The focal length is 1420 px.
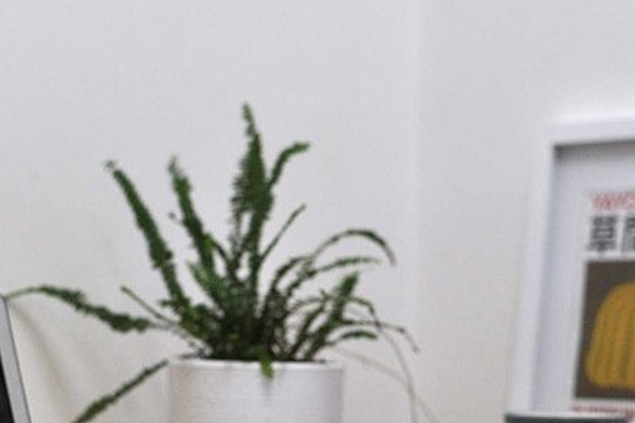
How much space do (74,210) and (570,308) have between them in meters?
0.61

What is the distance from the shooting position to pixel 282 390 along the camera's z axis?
4.54 ft

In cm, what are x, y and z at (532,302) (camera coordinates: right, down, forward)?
(26, 11, 174)

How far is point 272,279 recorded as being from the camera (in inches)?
61.7

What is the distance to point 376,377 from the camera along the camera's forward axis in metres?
1.84

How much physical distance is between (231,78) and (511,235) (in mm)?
407

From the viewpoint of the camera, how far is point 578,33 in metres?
1.78

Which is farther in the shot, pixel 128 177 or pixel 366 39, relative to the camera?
pixel 366 39

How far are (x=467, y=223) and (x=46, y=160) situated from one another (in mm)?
596

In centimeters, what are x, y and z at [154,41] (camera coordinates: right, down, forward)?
(-18, -19, 162)

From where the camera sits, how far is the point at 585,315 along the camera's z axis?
67.0 inches

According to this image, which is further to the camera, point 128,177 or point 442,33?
point 442,33

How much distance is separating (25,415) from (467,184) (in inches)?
31.3

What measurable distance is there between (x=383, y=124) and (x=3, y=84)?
0.58 m

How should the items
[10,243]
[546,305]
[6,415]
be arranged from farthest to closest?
[546,305], [10,243], [6,415]

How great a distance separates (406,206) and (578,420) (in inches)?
23.9

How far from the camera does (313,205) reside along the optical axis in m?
1.78

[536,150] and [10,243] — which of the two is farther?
[536,150]

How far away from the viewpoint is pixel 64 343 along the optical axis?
4.92ft

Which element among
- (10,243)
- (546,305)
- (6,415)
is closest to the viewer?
(6,415)

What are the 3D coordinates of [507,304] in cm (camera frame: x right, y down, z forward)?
(24, 12, 179)

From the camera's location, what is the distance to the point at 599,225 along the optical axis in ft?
5.64

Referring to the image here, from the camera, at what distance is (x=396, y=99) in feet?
6.23
